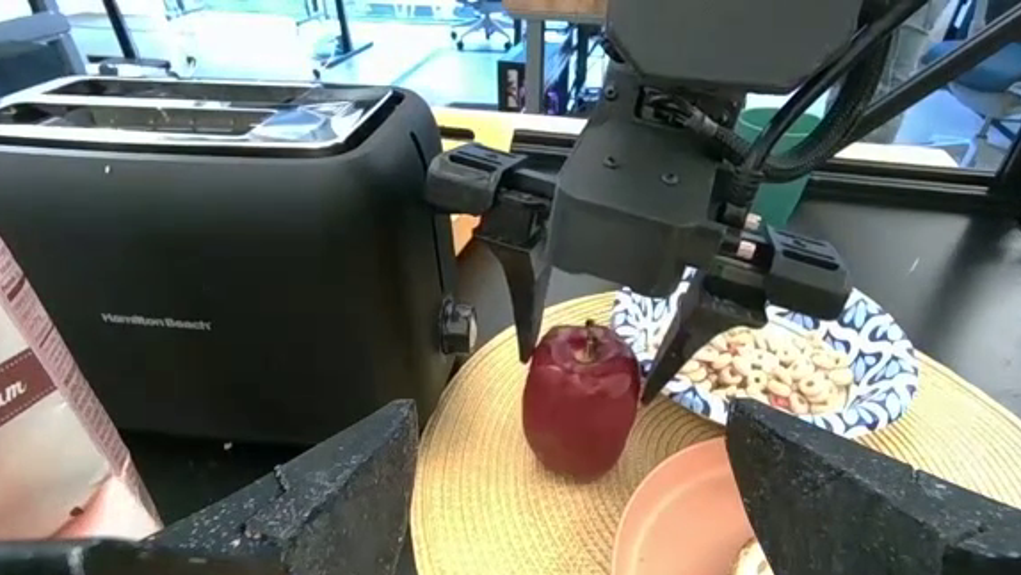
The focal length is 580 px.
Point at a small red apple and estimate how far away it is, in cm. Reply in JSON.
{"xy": [582, 396], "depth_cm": 27.7}
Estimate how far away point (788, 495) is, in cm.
8.5
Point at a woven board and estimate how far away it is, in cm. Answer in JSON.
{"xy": [482, 481], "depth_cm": 32.2}
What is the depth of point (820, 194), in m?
0.624
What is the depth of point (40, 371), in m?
0.196
